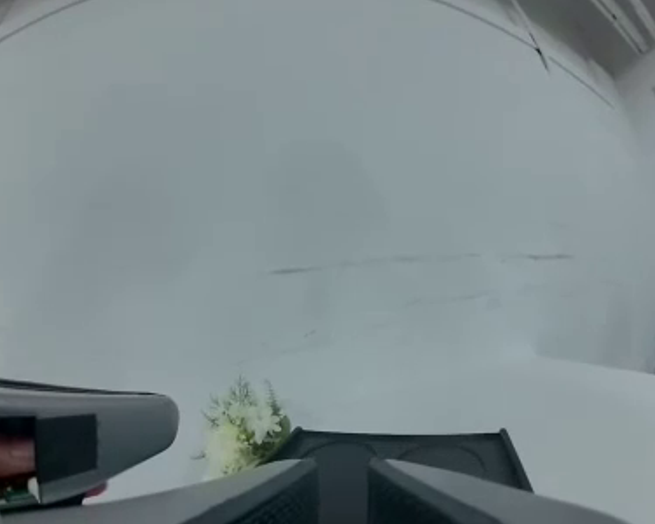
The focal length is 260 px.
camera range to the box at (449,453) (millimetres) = 183
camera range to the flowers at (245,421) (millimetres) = 303
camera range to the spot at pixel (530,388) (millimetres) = 417
